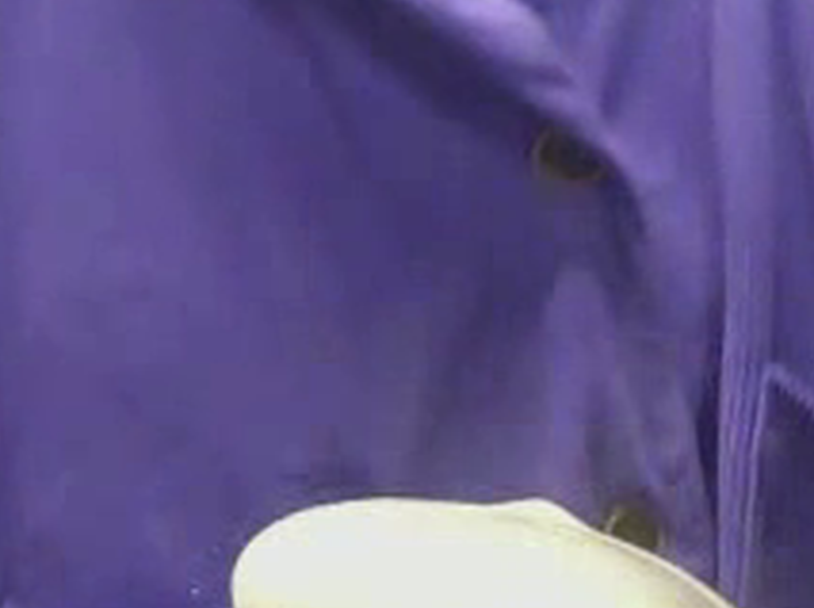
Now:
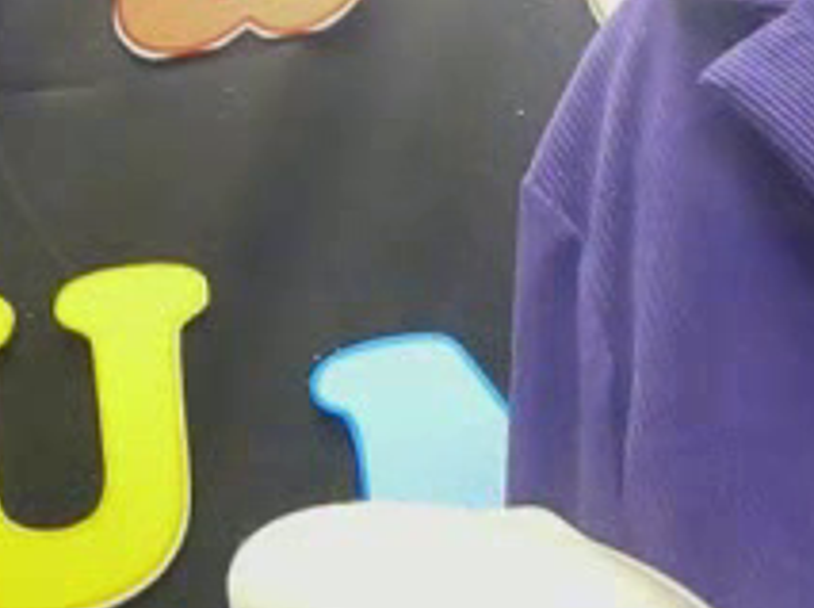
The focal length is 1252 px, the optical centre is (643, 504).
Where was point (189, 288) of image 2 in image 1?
out of view
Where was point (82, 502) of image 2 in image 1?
out of view
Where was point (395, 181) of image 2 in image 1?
out of view
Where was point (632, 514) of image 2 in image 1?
out of view
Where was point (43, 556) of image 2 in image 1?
out of view
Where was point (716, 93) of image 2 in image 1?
out of view
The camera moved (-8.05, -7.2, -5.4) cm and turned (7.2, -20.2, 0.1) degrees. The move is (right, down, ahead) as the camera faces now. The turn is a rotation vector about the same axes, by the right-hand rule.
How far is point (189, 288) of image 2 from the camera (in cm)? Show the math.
Match in image 1: out of view, so can't triangulate
Estimated depth ~ 92.9 cm
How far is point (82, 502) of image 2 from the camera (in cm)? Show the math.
Match in image 1: out of view, so can't triangulate
Estimated depth ~ 90.6 cm
